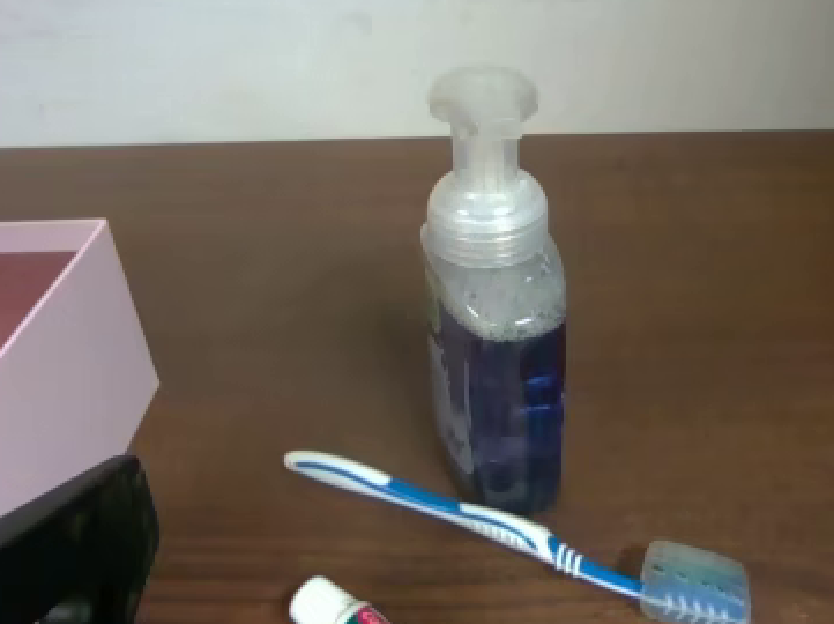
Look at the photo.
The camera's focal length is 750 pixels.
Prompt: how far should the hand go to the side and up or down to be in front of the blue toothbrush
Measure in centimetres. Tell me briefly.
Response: It needs 5.9 cm right and 14.6 cm down.

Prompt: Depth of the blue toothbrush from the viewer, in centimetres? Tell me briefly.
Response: 25.0 cm or so.

